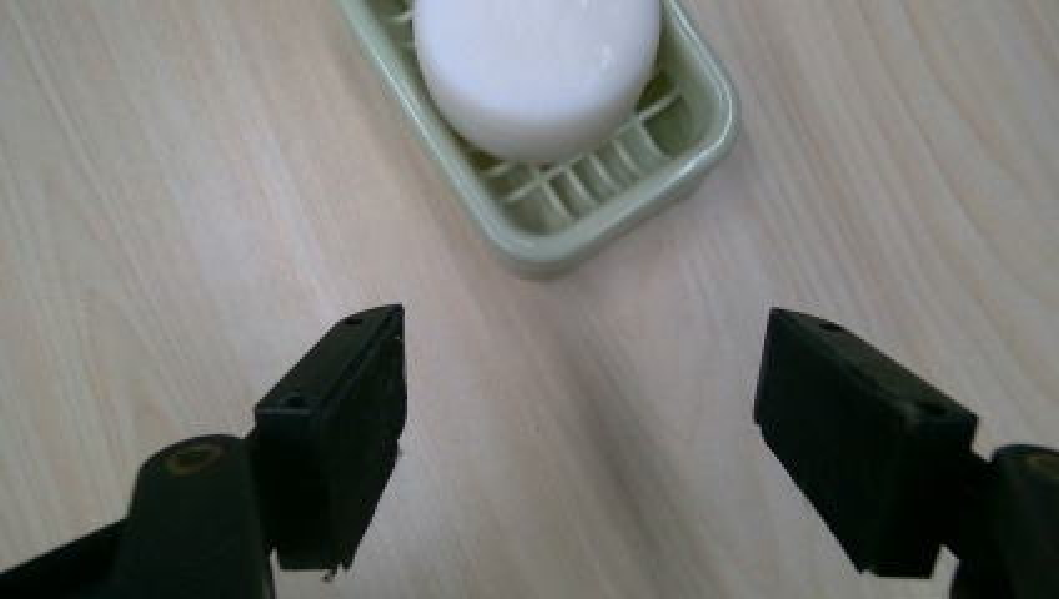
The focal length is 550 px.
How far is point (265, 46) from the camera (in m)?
0.192
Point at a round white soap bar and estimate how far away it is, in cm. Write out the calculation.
Position in the image: (535, 66)
Opposite edges: (425, 82), (645, 82)
Apparent size = 645 - 425 = 220 px
Actual size ~ 5.7 cm
Depth = focal length * actual size / apparent size = 550 * 5.7 / 220 = 14.2 cm
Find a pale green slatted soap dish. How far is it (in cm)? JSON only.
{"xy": [550, 213], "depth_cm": 17.3}
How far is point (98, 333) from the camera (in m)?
0.187
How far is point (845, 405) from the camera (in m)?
0.076
